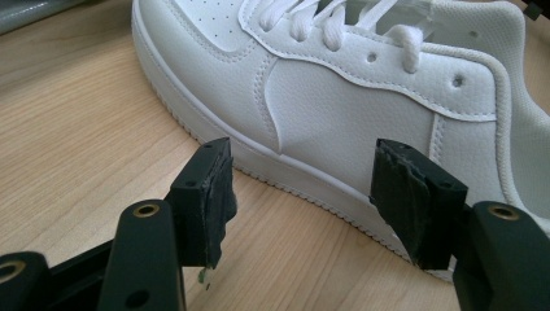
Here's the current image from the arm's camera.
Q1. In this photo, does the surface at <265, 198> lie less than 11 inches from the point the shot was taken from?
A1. yes

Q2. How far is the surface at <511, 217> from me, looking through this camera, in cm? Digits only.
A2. 6.4

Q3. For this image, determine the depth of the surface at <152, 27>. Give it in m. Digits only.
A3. 0.147

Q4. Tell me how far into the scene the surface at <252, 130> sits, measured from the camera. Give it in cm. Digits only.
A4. 14.0

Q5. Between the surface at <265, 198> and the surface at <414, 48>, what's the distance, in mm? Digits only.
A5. 104

